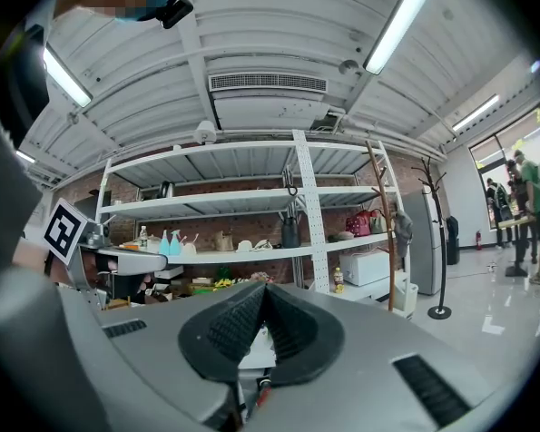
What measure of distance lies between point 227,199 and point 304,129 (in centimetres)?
155.2

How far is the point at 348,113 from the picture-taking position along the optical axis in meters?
1.493

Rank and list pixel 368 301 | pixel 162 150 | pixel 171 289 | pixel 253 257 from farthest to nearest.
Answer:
pixel 162 150 → pixel 368 301 → pixel 171 289 → pixel 253 257

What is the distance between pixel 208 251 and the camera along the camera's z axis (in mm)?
1120

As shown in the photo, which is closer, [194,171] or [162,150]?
[194,171]

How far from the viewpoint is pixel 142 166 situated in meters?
0.979

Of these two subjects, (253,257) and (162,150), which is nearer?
(253,257)

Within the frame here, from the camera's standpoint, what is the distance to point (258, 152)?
1.146 m

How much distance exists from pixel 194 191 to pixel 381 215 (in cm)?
200.3

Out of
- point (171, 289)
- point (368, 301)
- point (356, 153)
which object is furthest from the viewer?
point (368, 301)

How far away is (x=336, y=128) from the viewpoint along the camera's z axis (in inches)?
62.32

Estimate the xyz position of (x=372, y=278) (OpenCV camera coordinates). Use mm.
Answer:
(886, 535, 971)

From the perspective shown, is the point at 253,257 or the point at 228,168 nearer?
the point at 253,257

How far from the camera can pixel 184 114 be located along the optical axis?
1495 mm

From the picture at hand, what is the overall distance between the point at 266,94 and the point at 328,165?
1058 millimetres

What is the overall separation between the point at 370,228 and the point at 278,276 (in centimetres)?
107.4

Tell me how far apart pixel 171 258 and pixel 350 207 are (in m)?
1.977

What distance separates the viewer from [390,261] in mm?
702

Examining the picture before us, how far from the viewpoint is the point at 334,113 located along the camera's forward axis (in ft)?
4.654

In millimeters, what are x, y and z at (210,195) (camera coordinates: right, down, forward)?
(-406, -139, 884)

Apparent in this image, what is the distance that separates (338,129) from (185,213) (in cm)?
224.4

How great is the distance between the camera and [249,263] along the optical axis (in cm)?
144.2

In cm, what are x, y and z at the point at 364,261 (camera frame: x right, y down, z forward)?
(78.7, 38.1, 98.9)
